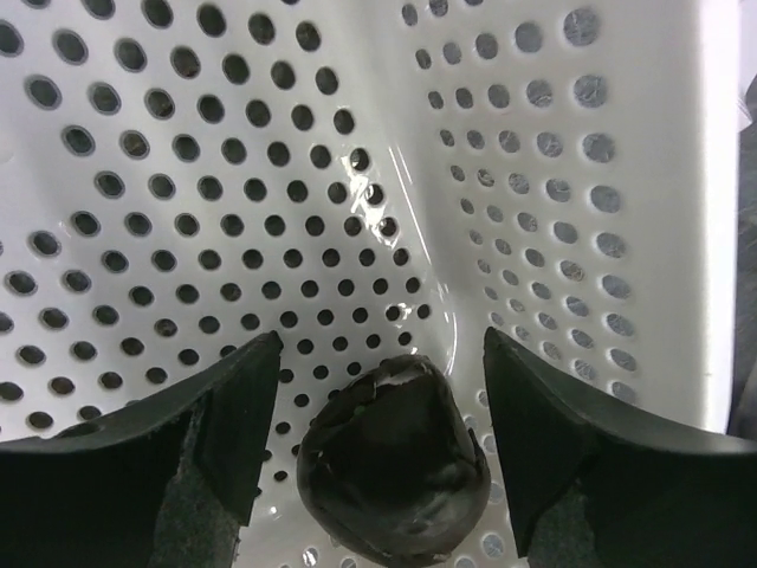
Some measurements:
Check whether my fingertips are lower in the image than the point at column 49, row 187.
yes
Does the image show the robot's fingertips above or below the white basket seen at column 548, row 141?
below
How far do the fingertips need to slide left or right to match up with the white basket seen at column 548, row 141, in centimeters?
3.7 right
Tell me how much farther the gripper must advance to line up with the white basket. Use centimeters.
0.8
